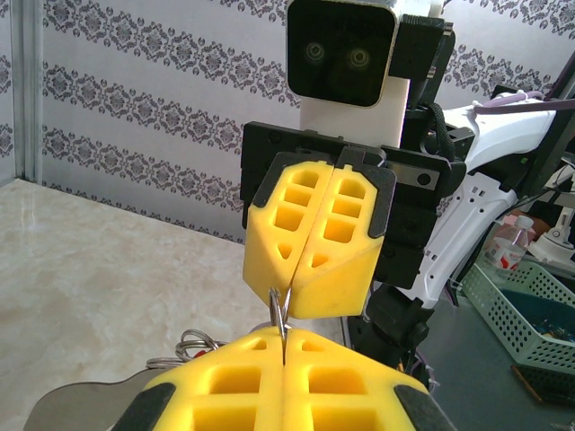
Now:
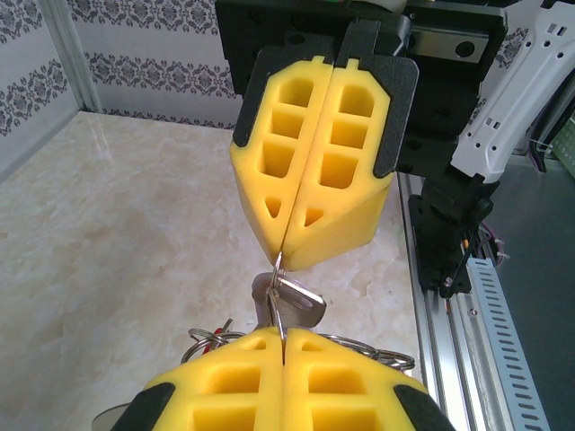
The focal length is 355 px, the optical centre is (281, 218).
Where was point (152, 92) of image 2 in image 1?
[103, 176]
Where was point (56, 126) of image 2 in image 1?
out of view
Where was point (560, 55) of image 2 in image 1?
[481, 210]
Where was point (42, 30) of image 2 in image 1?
[6, 96]
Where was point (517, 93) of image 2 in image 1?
[450, 234]
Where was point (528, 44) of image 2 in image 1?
[458, 198]
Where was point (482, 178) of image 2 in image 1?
[421, 302]
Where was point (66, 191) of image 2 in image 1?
out of view
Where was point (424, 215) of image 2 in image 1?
[364, 334]
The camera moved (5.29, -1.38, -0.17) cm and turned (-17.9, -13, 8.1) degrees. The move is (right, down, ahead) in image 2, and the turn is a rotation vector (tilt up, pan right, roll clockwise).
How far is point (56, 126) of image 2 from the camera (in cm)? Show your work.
In image 1: out of view, so can't triangulate
Depth ~ 76.6 cm
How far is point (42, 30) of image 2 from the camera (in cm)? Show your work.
In image 1: (6, 96)
Lens distortion: small
Without the rotation = (6, 96) rotated by (17.9, 13, -8.1) degrees = (68, 21)
Disparity in x = 68 - 42 = 26 px
Pixels from centre = 68 - 281 = -213 px
Depth = (focal length * move right - pixels from centre * move ahead) / disparity = (355 * 5.29 - (-213) * (-0.17)) / 26 = (1877.95 - 36.21) / 26 = 1841.74 / 26 = 70.8 cm
